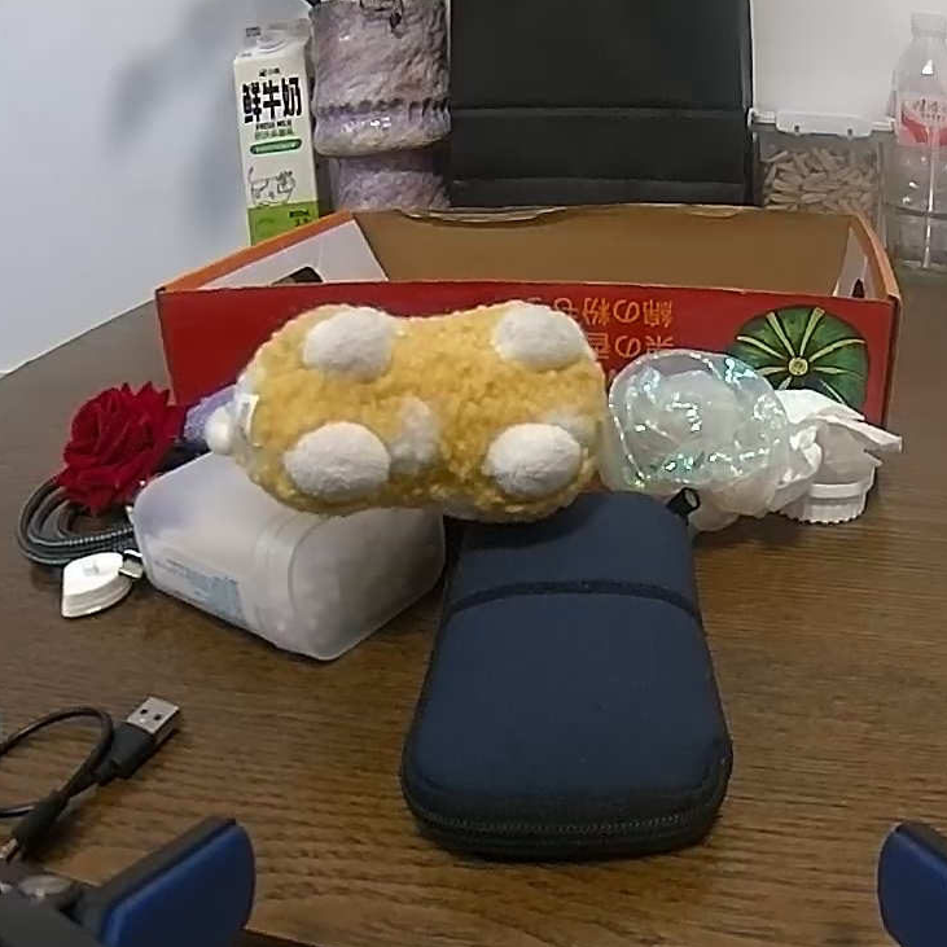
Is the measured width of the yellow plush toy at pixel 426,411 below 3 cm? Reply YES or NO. NO.
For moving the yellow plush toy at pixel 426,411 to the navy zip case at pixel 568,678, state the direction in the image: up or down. Down.
